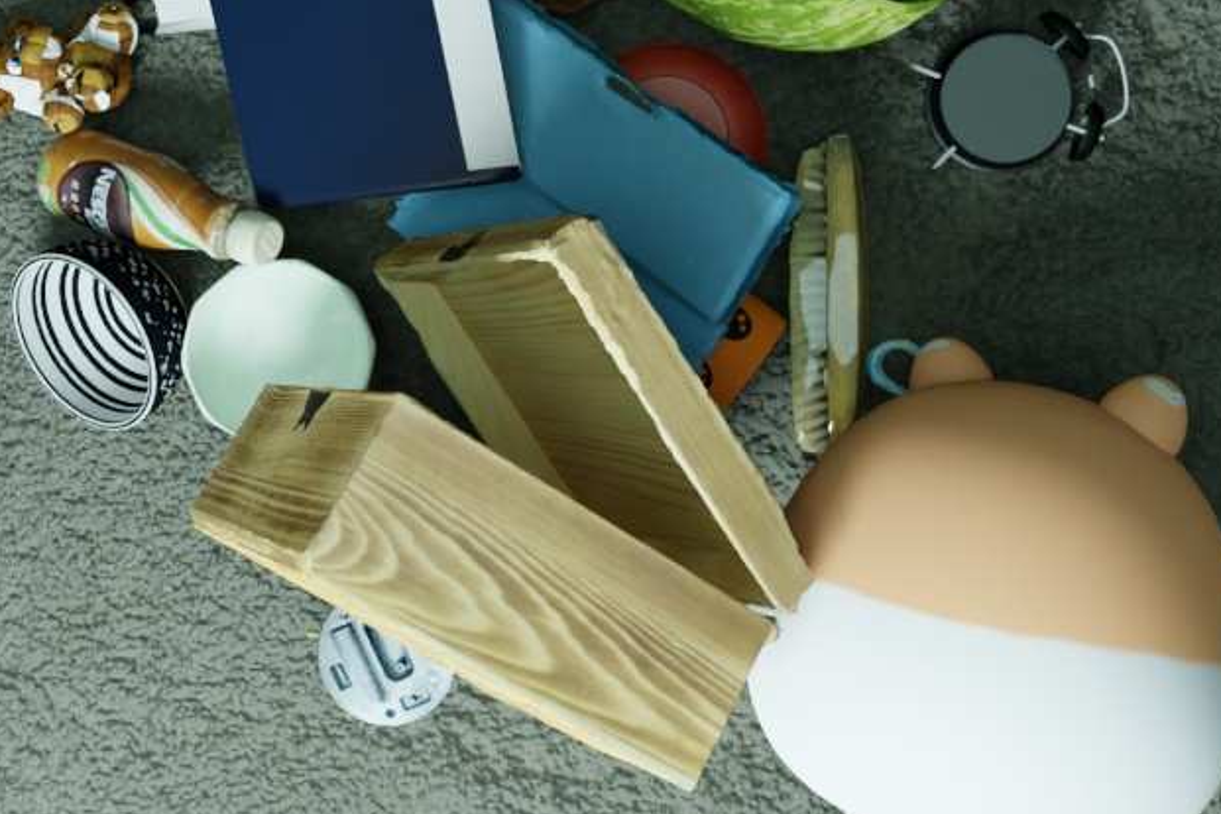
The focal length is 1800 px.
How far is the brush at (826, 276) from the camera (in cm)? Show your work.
Edges: (824, 141), (824, 449)
Actual size across the line of sight: about 18.6 cm
Size in the image = 449 - 141 = 308 px
Distance = focal length * actual size / size in the image = 1800 * 18.6 / 308 = 108.7 cm
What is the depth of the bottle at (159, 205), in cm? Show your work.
Edges: (41, 160), (282, 249)
Actual size across the line of sight: about 15.8 cm
Size in the image = sqrt((282 - 41)^2 + (249 - 160)^2) = 257 px
Distance = focal length * actual size / size in the image = 1800 * 15.8 / 257 = 110.7 cm
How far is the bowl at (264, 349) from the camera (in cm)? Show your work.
Edges: (181, 370), (364, 310)
Actual size across the line of sight: about 11.9 cm
Size in the image = sqrt((364 - 181)^2 + (370 - 310)^2) = 193 px
Distance = focal length * actual size / size in the image = 1800 * 11.9 / 193 = 111.0 cm
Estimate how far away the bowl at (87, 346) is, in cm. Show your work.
Edges: (98, 240), (99, 429)
Actual size across the line of sight: about 11.9 cm
Size in the image = sqrt((99 - 98)^2 + (429 - 240)^2) = 189 px
Distance = focal length * actual size / size in the image = 1800 * 11.9 / 189 = 113.3 cm
